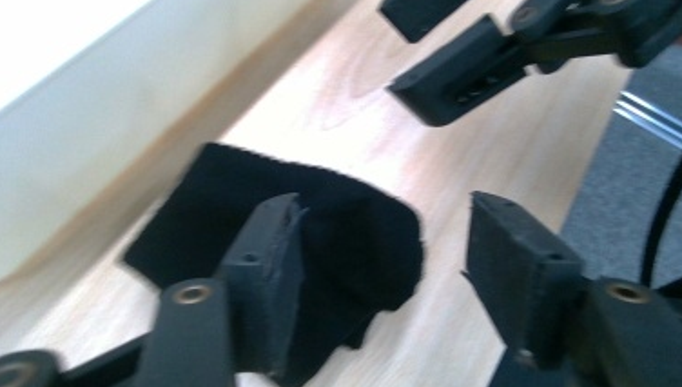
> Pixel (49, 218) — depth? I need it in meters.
The camera is 0.168 m from pixel (49, 218).
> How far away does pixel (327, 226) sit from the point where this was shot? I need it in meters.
Roughly 0.161 m.
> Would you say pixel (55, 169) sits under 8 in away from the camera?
Yes
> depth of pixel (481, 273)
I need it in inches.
Estimated at 3.7 in.
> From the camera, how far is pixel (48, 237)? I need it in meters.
0.174 m from the camera.
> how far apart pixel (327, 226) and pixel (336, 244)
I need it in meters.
Approximately 0.009 m.
